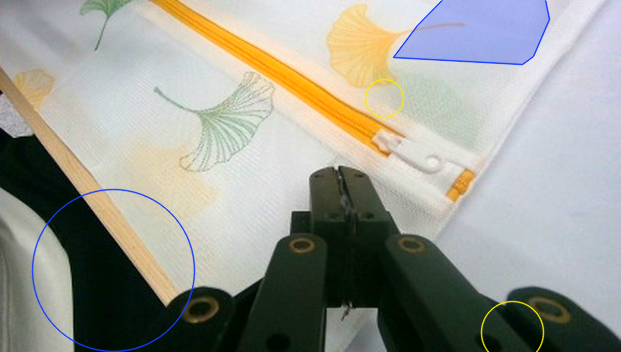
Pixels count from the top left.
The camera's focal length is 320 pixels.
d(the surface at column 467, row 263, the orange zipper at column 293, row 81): 10.1 centimetres
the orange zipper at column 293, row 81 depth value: 14.5 centimetres
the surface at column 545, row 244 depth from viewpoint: 10.1 centimetres
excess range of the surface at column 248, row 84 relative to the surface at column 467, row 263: 4.6 centimetres
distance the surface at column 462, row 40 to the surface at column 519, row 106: 3.9 centimetres
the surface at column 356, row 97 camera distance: 13.5 centimetres
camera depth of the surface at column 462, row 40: 13.8 centimetres
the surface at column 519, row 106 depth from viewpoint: 12.1 centimetres
